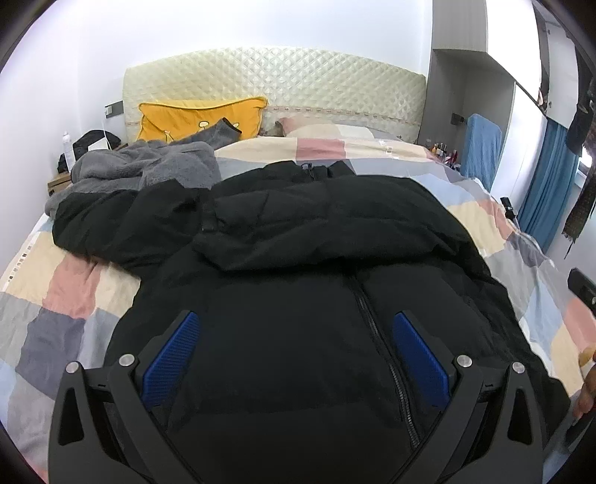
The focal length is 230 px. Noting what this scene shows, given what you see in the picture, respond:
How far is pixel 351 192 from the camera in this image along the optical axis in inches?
12.77

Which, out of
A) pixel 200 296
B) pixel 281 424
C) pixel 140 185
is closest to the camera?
pixel 281 424

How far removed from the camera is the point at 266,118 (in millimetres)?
1027

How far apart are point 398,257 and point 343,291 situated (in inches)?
3.60

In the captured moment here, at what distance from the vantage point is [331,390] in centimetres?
14.0

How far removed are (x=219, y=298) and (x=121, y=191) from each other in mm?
331

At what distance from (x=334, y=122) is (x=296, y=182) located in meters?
0.84

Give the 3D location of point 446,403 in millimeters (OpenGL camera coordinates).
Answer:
(52, -55, -51)

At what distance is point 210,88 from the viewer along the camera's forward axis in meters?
0.88

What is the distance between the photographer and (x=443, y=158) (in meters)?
1.26

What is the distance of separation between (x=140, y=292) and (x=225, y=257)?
135mm

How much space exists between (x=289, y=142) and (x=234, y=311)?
2.177 ft

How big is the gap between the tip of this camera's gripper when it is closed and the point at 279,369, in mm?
68

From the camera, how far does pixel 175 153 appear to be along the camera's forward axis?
1.645 ft

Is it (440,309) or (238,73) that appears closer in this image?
(440,309)

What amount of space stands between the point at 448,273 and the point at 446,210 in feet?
0.39

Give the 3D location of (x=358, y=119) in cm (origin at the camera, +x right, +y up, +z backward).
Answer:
(35.2, 69.3, -109.0)

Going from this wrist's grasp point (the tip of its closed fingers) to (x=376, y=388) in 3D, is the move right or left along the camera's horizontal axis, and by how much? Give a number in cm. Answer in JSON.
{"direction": "right", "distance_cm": 6.0}

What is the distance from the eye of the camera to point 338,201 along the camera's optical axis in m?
0.31

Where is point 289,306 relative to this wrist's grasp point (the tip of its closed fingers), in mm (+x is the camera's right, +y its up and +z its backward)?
(-5, -25, -90)

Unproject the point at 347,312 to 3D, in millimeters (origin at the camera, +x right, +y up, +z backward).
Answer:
(51, -65, -211)

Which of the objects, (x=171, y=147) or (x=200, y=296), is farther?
(x=171, y=147)

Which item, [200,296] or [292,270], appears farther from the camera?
[292,270]

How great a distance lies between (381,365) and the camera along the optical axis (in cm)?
15.4

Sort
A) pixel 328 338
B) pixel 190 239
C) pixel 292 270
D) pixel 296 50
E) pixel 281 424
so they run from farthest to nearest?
pixel 296 50 → pixel 190 239 → pixel 292 270 → pixel 328 338 → pixel 281 424

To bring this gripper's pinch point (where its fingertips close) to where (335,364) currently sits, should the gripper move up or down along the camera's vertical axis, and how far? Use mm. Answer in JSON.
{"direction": "down", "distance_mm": 57}

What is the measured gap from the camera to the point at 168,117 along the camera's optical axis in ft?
2.69
